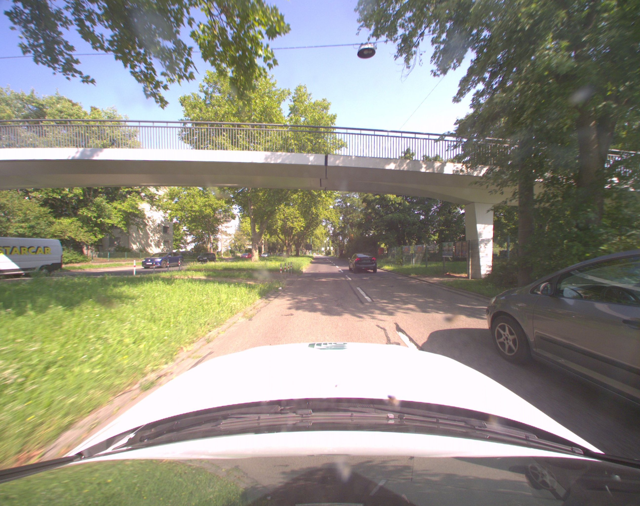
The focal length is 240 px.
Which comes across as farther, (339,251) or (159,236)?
(339,251)

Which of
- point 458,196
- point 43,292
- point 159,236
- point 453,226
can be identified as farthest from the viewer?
point 159,236

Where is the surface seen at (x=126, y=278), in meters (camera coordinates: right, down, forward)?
(-7.16, 0.97, 8.64)

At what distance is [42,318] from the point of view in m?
3.72

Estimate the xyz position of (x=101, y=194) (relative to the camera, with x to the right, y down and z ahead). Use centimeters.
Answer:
(-2860, -727, 3071)

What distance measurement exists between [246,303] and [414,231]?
2239 centimetres

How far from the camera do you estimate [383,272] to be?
59.0 ft

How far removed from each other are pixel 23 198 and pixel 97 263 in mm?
9317

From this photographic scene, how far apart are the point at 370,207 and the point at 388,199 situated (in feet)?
9.48

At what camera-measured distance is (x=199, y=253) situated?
58171 mm

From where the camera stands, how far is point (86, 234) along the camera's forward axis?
24287 mm

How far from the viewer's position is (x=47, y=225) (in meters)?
21.8

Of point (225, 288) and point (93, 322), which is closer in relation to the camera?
point (93, 322)

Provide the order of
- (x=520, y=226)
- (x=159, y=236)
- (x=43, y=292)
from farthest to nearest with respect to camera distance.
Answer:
(x=159, y=236) → (x=520, y=226) → (x=43, y=292)

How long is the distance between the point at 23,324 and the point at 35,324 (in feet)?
1.68

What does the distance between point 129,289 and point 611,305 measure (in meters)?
8.87

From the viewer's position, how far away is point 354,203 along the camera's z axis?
4790 centimetres

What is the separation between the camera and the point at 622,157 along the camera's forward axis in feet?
17.7

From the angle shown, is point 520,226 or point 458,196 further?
point 458,196

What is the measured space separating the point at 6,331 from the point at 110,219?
1256 inches

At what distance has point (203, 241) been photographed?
63.0 meters

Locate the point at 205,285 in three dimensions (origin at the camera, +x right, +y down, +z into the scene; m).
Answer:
(-4.19, 1.18, 8.44)

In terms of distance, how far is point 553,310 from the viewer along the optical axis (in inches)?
103
